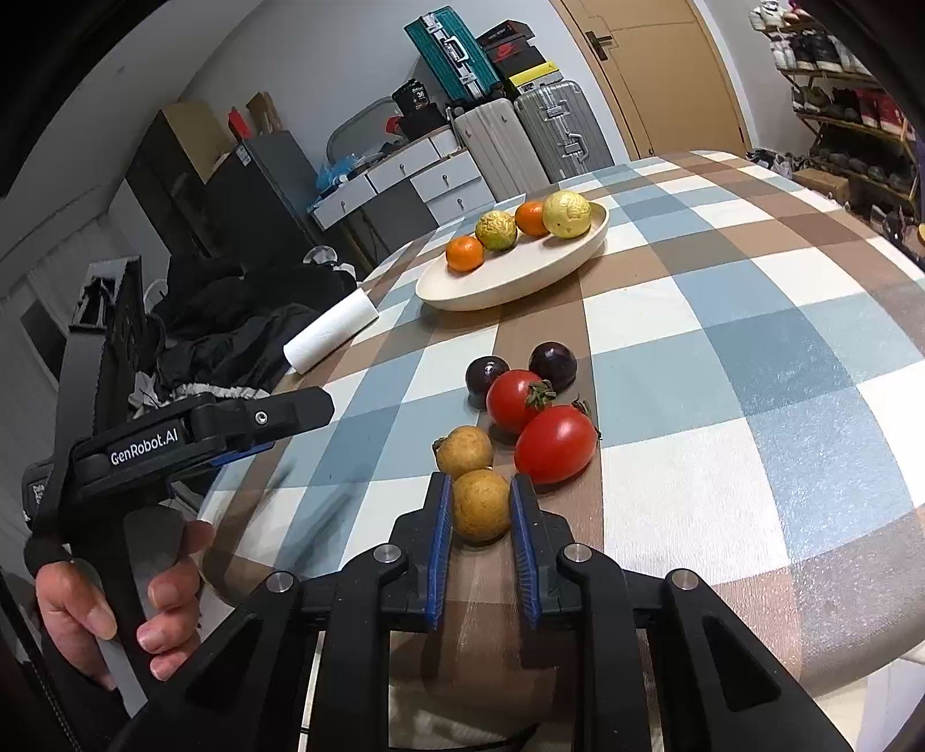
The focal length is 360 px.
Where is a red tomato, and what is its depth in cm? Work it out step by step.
Location: (557, 445)
Opposite edges: (515, 464), (593, 425)
Span in pixels = √((593 - 515)² + (464 - 425)²) = 87 px
Actual span ≈ 3.5 cm
Depth = focal length · actual span / span in pixels = 360 · 3.5 / 87 = 14.5 cm
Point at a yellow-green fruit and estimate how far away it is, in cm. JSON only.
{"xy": [566, 210], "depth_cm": 30.0}
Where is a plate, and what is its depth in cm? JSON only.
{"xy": [509, 267], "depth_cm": 34.2}
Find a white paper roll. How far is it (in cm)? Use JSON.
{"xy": [354, 312], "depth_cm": 40.3}
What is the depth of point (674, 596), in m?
0.06
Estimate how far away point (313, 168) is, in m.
2.06
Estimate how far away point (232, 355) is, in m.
0.66
